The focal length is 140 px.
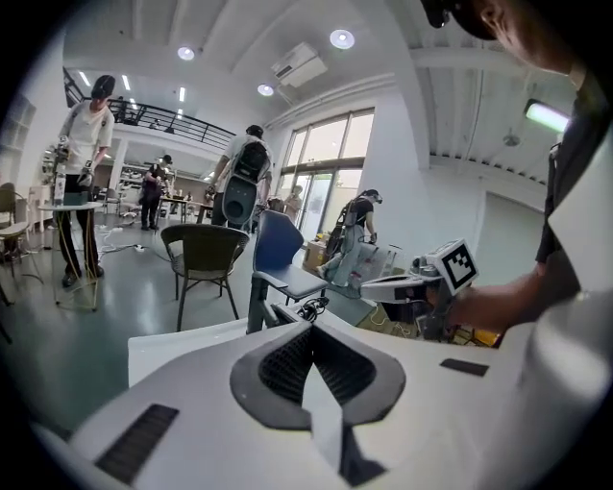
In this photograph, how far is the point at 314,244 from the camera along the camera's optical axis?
272.6cm

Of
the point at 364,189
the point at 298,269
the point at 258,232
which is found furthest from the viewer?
the point at 364,189

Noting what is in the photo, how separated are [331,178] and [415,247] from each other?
8.782 ft

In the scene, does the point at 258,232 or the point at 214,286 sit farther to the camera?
the point at 214,286

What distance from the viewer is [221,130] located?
4074 millimetres

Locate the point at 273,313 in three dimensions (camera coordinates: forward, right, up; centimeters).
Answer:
(28.4, -7.0, -14.4)

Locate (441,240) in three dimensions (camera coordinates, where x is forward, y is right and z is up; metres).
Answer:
(1.857, 2.205, 0.073)

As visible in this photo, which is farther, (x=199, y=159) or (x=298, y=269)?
(x=199, y=159)

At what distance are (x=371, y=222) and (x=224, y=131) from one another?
601.1 cm

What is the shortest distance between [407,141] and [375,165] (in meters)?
0.84

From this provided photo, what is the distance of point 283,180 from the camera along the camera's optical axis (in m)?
5.05

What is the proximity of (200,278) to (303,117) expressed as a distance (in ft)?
19.23

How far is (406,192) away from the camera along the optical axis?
2242mm

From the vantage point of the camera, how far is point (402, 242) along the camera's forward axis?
2.29 m

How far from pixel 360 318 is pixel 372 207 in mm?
1412

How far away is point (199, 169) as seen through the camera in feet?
14.41

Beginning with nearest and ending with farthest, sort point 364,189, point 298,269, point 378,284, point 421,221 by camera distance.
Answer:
point 378,284 → point 298,269 → point 421,221 → point 364,189

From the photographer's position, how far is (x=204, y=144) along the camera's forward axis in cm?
392.3

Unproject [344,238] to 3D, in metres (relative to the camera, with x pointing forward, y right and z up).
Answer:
(1.973, 0.527, 0.087)

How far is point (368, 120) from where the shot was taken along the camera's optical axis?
300.4 centimetres

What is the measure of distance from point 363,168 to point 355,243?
1937mm

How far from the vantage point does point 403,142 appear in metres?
2.21

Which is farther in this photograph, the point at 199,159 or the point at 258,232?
the point at 199,159
